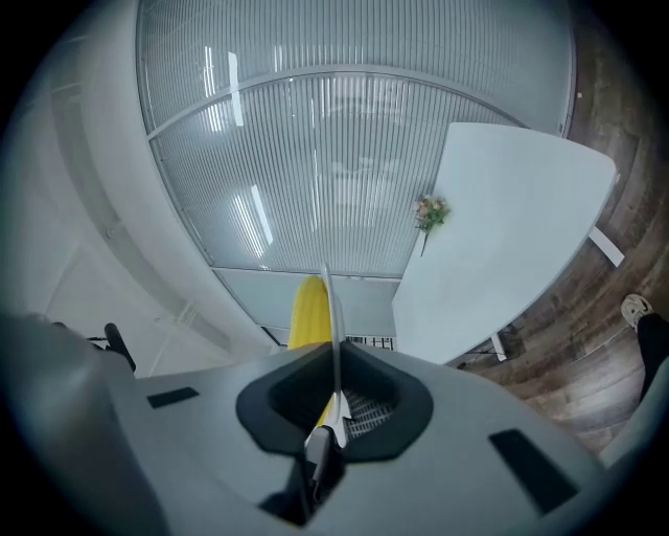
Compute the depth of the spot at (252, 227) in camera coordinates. 35.0 inches
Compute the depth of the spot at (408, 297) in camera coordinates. 35.4 inches
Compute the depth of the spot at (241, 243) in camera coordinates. 38.7 inches
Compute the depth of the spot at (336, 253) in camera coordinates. 38.4 inches
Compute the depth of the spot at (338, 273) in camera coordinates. 43.3 inches
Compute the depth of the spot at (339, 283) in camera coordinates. 45.4 inches
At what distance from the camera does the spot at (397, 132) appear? 19.6 inches
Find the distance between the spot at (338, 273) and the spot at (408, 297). 19.2 inches
